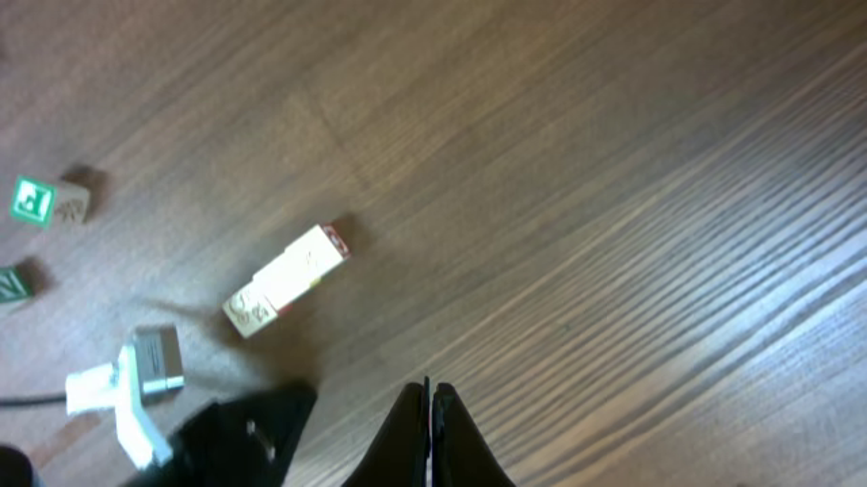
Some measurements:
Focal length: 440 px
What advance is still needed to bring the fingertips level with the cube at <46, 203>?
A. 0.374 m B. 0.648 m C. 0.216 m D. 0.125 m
C
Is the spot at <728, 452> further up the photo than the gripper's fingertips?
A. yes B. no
B
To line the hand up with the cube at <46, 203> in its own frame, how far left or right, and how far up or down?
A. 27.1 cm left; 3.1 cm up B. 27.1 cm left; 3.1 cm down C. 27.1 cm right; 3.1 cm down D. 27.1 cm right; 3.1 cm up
B
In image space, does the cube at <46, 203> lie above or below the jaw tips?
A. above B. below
A
